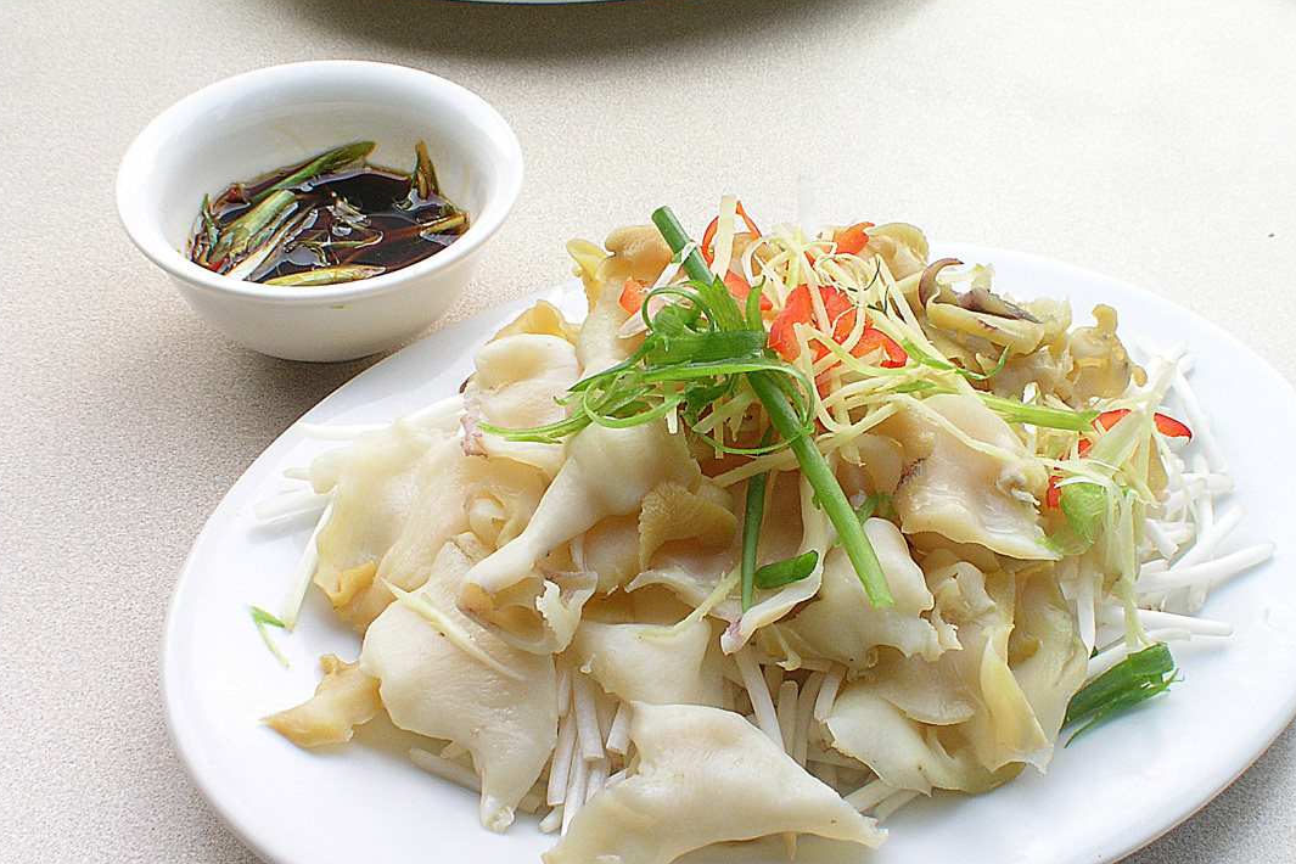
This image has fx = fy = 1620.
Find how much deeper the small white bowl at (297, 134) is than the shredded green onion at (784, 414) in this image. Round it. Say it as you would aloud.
Sixteen centimetres.
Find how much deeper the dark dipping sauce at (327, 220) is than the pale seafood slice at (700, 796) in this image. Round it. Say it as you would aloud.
Sixteen centimetres.
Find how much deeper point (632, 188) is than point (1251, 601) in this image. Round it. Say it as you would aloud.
Twenty-three centimetres.
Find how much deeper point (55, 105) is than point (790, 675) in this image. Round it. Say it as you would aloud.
Twenty-eight centimetres.
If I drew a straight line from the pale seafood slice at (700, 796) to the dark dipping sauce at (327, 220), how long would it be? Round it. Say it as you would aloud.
Twenty-five centimetres.
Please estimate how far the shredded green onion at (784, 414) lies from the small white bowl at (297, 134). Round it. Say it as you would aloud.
Twenty-four centimetres.
